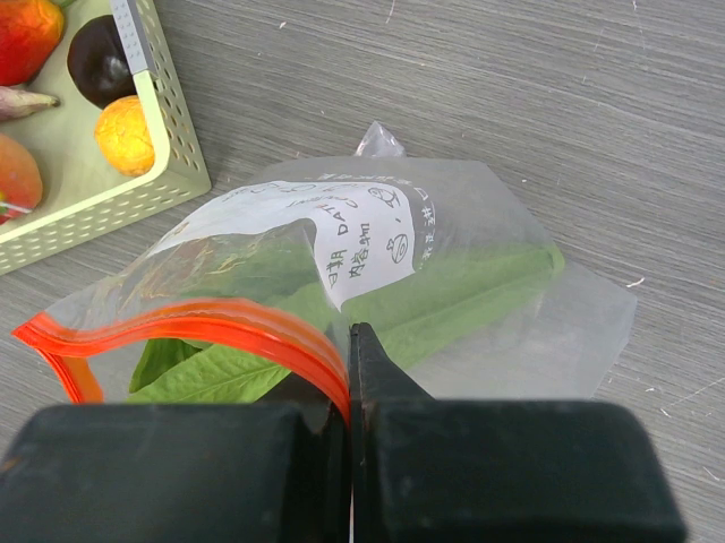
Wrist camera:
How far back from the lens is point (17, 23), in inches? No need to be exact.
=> 13 inches
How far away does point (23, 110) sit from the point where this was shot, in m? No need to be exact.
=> 0.35 meters
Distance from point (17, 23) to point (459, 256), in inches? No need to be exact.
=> 15 inches
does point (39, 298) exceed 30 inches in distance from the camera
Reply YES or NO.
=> NO
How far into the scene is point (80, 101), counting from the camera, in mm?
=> 359 millimeters
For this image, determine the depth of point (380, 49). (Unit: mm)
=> 326 millimeters
